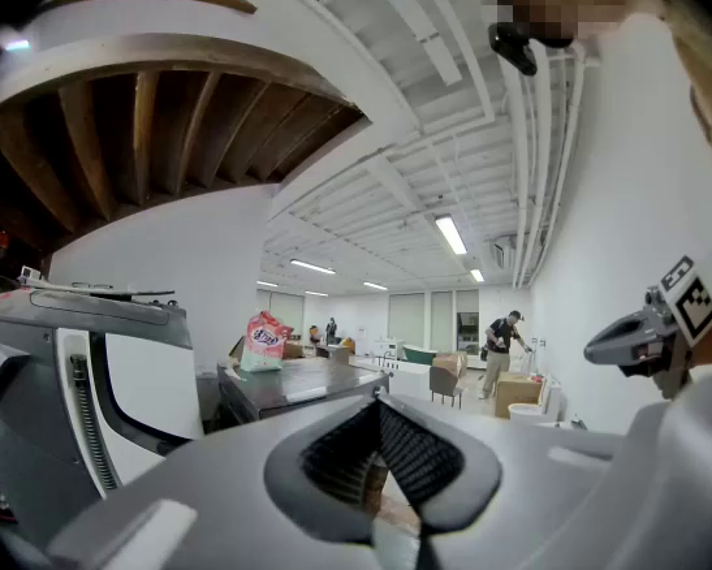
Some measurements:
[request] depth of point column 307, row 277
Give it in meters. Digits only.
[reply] 5.66
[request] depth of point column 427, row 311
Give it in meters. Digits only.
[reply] 5.08
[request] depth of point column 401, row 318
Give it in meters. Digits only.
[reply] 5.52
